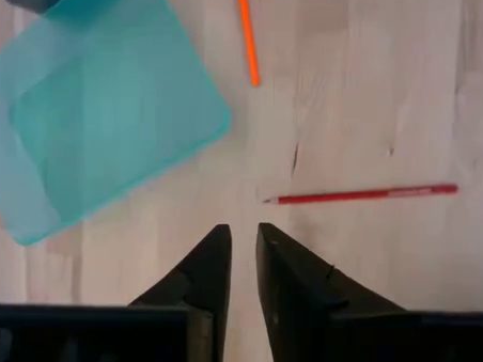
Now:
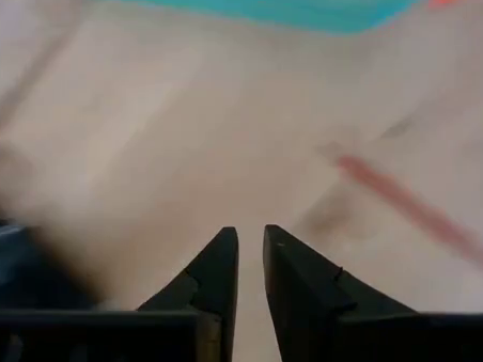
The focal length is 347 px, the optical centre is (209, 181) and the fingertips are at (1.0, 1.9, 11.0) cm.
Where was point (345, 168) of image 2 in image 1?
[289, 201]
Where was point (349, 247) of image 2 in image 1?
[332, 248]
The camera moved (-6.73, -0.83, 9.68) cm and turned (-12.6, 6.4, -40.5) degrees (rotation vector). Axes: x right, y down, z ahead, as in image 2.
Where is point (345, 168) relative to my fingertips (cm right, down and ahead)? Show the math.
Match in image 1: (289, 201)
Lens distortion: small
With the camera's turn undone = (289, 201) rotated by (12.6, -6.4, 40.5) degrees = (246, 164)
Parallax in x = 246 - 345 = -99 px
Pixels from centre = 246 - 209 = 37 px
Depth = (focal length * move right - pixels from centre * move ahead) / parallax = (347 * (-6.73) - 37 * 9.68) / (-99) = (-2335.31 - 358.16) / (-99) = -2693.47 / (-99) = 27.2 cm
Right of the camera = (x - centre x) * depth / focal length = (345 - 209) * 27.2 / 347 = 10.7 cm
Down from the camera = (y - centre y) * depth / focal length = (168 - 181) * 27.2 / 347 = -1.0 cm
Offset = (right, down, depth) - fingertips = (10.7, -1.0, 27.2) - (1.0, 1.9, 11.0) = (9.7, -2.9, 16.2) cm
Would the fingertips close on that exact spot? no
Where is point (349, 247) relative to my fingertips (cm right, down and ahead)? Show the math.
Match in image 1: (332, 248)
Lens distortion: small
With the camera's turn undone = (332, 248) rotated by (12.6, -6.4, 40.5) degrees = (246, 223)
Parallax in x = 246 - 349 = -103 px
Pixels from centre = 246 - 209 = 37 px
Depth = (focal length * move right - pixels from centre * move ahead) / parallax = (347 * (-6.73) - 37 * 9.68) / (-103) = (-2335.31 - 358.16) / (-103) = -2693.47 / (-103) = 26.2 cm
Right of the camera = (x - centre x) * depth / focal length = (349 - 209) * 26.2 / 347 = 10.6 cm
Down from the camera = (y - centre y) * depth / focal length = (247 - 181) * 26.2 / 347 = 5.0 cm
Offset = (right, down, depth) - fingertips = (10.6, 5.0, 26.2) - (1.0, 1.9, 11.0) = (9.6, 3.1, 15.2) cm
Would the fingertips close on that exact spot? no
